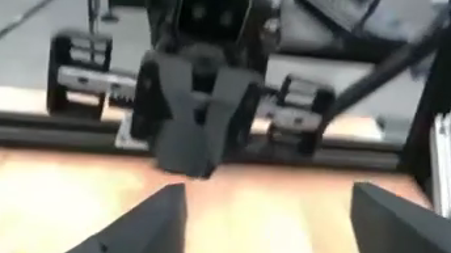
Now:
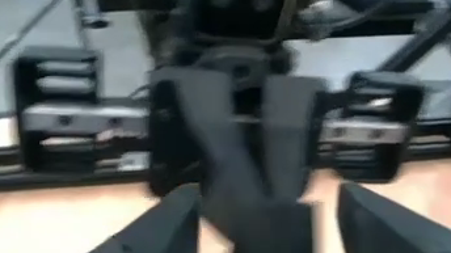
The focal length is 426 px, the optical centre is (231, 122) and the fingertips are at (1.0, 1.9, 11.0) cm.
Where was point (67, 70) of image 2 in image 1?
[89, 46]
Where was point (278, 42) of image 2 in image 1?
[238, 48]
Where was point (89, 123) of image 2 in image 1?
[98, 85]
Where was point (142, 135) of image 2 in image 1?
[131, 98]
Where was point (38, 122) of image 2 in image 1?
[65, 79]
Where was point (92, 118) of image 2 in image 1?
[100, 81]
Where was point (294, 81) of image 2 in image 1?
[237, 73]
